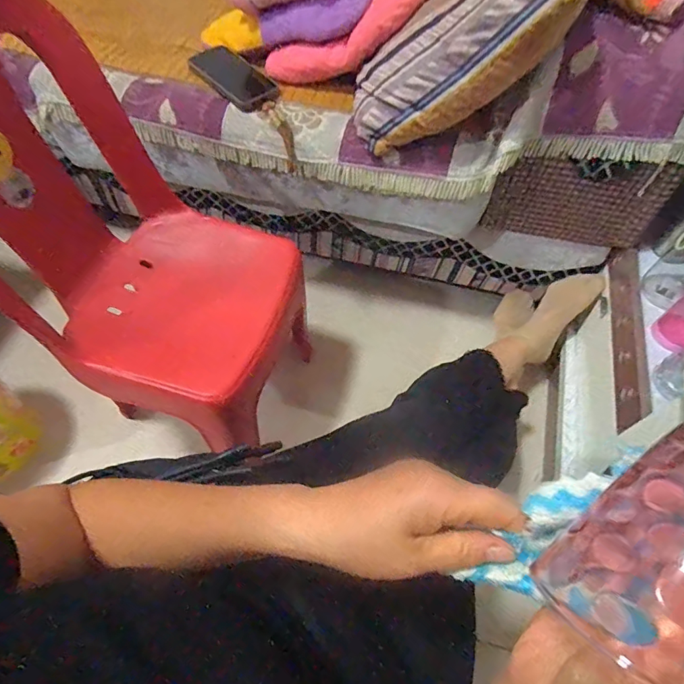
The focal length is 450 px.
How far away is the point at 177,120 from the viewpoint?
784 mm

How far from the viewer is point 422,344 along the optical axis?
113.2 cm

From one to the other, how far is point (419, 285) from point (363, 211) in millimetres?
246

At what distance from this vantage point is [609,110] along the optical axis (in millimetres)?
707

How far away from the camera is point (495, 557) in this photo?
0.236 meters

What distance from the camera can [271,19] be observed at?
774 millimetres

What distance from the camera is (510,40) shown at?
0.592 meters

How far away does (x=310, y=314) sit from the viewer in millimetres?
1143

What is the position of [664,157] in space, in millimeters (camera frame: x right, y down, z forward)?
(466, -263, 713)

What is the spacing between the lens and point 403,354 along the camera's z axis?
1148 millimetres

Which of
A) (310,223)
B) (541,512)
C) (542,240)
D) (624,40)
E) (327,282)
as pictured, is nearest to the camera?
(541,512)

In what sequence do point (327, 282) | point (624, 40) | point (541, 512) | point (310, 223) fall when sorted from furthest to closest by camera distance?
1. point (327, 282)
2. point (310, 223)
3. point (624, 40)
4. point (541, 512)

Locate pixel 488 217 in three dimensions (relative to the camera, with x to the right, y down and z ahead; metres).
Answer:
(0.261, -0.219, 0.857)

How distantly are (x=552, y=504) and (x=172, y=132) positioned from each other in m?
0.817

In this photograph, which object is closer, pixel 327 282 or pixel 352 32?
pixel 352 32

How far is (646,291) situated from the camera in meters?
0.834

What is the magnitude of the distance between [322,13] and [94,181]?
56.1 centimetres

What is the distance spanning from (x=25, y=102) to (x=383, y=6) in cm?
62.8

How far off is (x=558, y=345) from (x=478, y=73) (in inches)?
21.54

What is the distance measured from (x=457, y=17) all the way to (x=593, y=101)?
0.774 ft

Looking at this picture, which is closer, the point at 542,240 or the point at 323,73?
the point at 323,73

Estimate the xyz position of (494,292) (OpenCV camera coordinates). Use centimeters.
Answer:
(33.2, -10.3, 102.7)

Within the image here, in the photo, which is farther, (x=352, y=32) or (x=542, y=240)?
(x=542, y=240)
